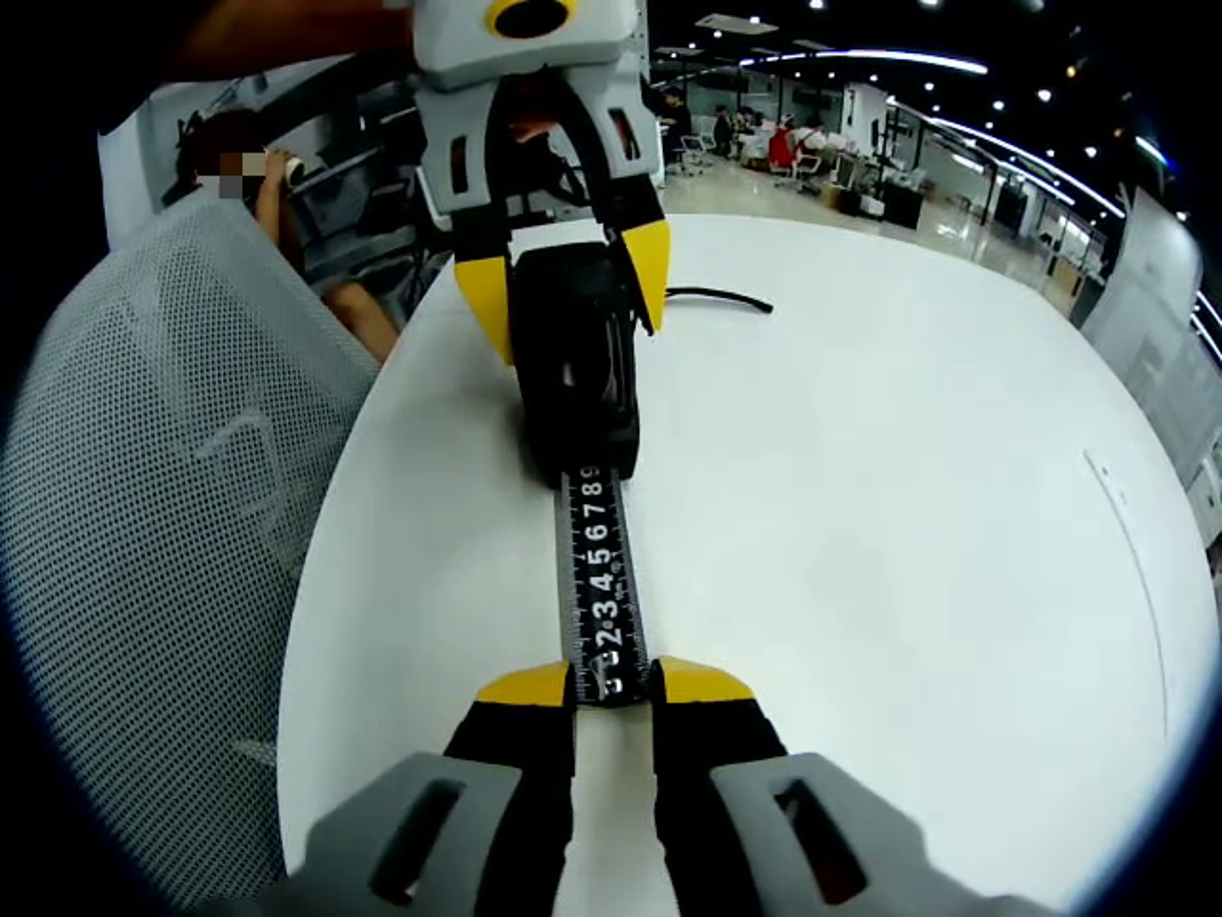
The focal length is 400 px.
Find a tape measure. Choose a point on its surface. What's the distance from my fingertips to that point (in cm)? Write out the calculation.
Where the fingertips would meet: pixel (630, 657), depth ≈ 12.5 cm
Tape measure: pixel (608, 658), depth ≈ 11.7 cm
Ahead = object depth - fingertip depth = 11.7 - 12.5 = -0.8 cm
Right of the fingertips ≈ -0.7 cm
Down from the fingertips ≈ -0.4 cm
Distance = sqrt(ahead^2 + right^2 + down^2) = sqrt((-0.8)^2 + (-0.7)^2 + (-0.4)^2) = 1.1 cm
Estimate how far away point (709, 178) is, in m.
3.463
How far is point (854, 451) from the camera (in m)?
0.181
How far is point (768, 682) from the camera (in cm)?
11.9
